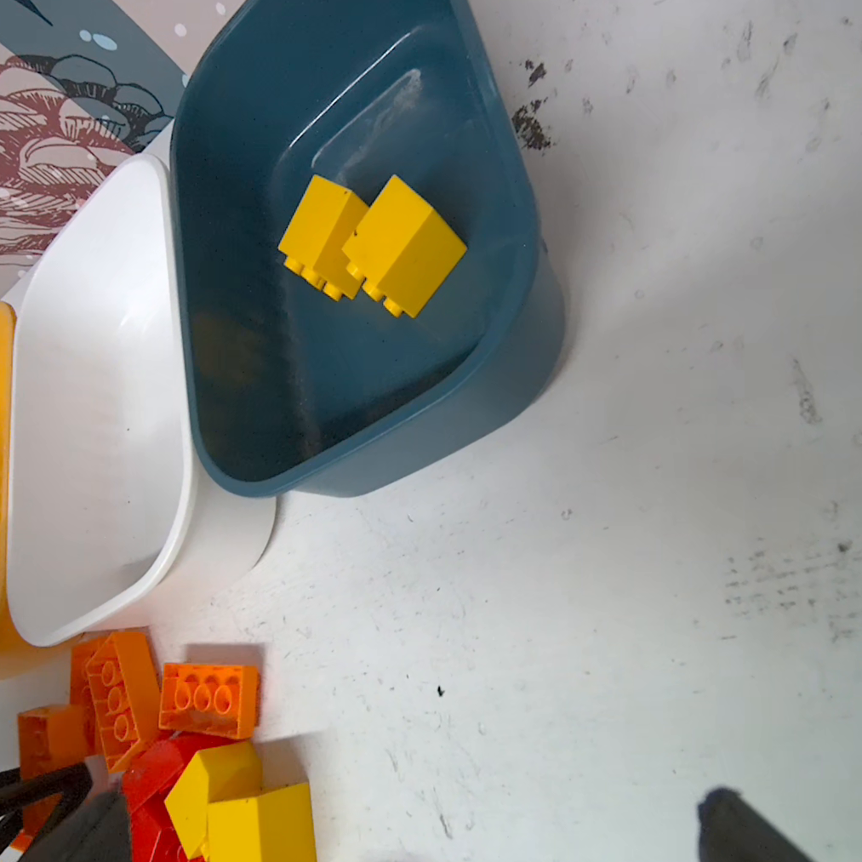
In the photo, is the white tub near (131, 536) further right or further left than the yellow brick near (403, 249)?
Answer: Left
Would you say the yellow brick near (403, 249) is wider than 3 centimetres? (Y/N)
Answer: Y
which way does the white tub near (131, 536) move in the image to get to the yellow brick near (403, 249), up or down?
Answer: Up
When the yellow brick near (403, 249) is moved over to the white tub near (131, 536), does it end up farther from the camera or closer to it?
Answer: Farther
